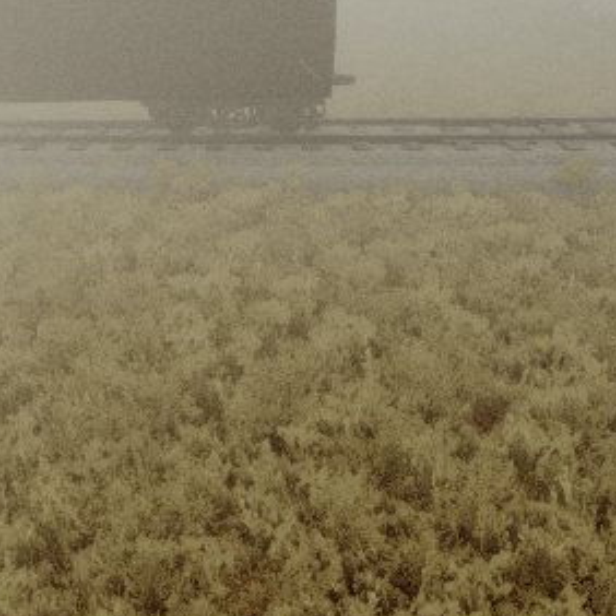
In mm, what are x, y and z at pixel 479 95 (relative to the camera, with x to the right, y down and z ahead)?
(4919, -6285, 20480)

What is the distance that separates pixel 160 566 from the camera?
540 cm

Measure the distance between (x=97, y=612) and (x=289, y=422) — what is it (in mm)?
2722

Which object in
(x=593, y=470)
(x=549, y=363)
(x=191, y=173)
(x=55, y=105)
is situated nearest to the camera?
(x=593, y=470)

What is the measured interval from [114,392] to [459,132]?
10991 millimetres

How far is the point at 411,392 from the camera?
7.32 m

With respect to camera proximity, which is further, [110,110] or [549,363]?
[110,110]

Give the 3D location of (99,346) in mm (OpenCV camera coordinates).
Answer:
(-2365, 407, 7788)

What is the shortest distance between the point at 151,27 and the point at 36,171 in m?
3.77

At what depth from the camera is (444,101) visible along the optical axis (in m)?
19.4

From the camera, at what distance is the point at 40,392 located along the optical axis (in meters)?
7.36

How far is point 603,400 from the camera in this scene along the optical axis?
7.66 m

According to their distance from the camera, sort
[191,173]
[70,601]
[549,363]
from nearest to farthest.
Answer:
[70,601]
[549,363]
[191,173]

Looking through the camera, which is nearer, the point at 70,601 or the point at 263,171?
the point at 70,601

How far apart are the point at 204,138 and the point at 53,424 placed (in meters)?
9.78

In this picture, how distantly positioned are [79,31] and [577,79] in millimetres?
15984

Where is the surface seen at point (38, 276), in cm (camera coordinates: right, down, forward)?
(-367, -44, 913)

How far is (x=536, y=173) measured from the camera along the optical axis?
13585mm

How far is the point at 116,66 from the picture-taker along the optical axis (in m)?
13.4

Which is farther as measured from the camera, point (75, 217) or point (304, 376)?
point (75, 217)

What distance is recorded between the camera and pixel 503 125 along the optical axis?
52.9 ft

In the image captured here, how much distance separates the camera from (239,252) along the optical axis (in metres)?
10.3

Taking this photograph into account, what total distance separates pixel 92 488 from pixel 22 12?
35.8 ft
